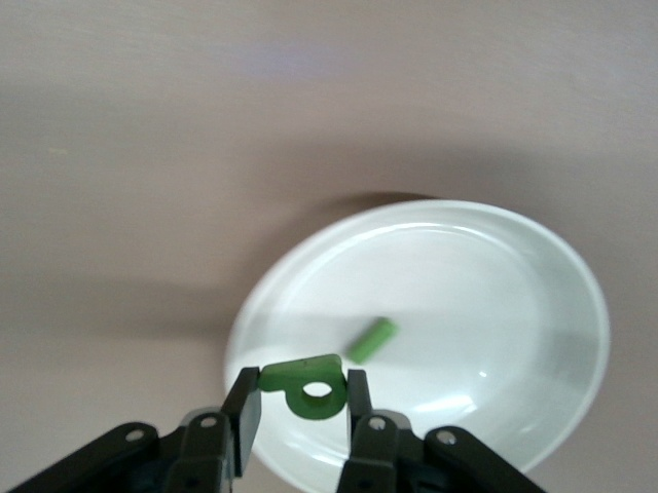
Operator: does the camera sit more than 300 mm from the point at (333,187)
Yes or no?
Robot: No
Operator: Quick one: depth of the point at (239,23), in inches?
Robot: 6.6 in
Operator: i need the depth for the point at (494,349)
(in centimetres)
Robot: 23.0 cm
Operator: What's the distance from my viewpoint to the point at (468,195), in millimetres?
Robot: 201 mm
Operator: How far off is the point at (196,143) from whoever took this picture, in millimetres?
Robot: 184 mm
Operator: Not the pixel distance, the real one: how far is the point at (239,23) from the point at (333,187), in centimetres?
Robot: 8.2 cm
